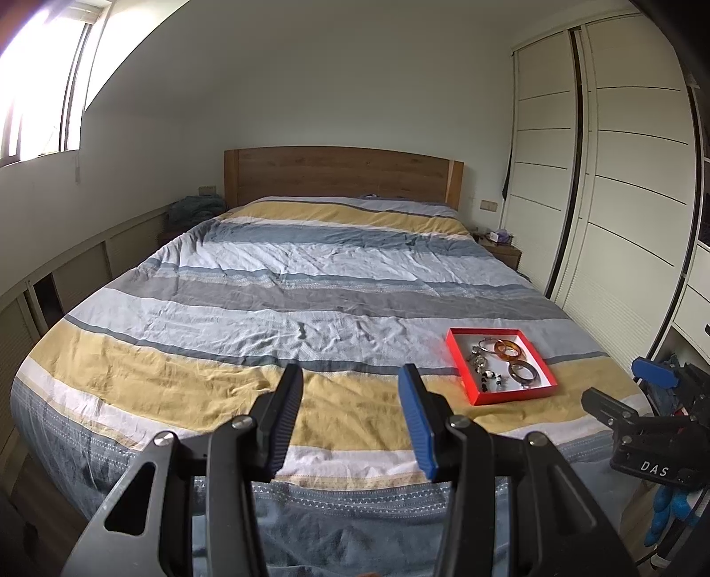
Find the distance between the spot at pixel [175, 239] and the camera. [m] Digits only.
1.043

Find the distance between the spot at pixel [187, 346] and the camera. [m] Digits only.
0.500

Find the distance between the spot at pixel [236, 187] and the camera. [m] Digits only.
1.871

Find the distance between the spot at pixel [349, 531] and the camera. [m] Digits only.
0.227

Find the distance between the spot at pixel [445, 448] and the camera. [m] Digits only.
0.074

